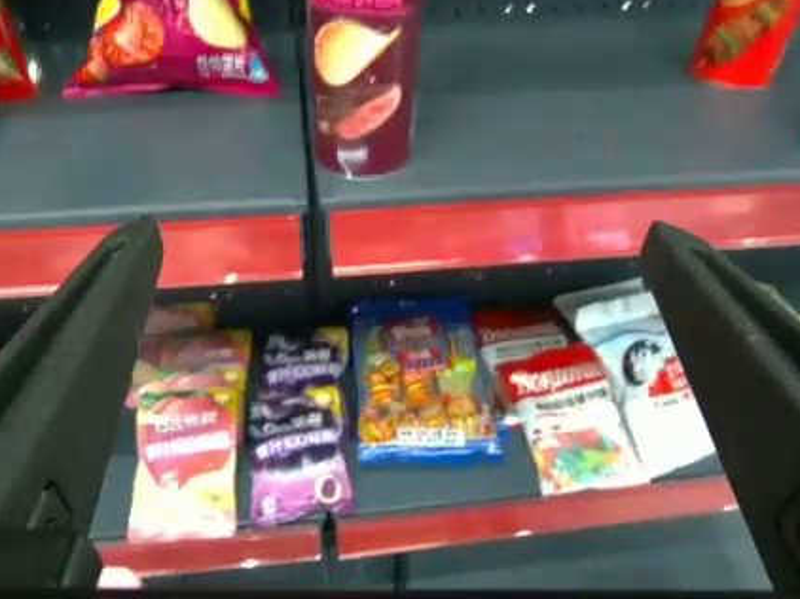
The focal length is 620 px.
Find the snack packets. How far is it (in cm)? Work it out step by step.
Position in the image: (399, 381)
Edge pixels: (356, 385), (487, 378)
Size in the image = √((487 - 356)² + (385 - 378)²) = 131 px
Real size ≈ 16.1 cm
Distance = focal length × real size / size in the image = 620 × 16.1 / 131 = 76.2 cm
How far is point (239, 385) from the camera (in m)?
0.754
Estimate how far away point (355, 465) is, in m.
0.698
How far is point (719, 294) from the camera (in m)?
0.101
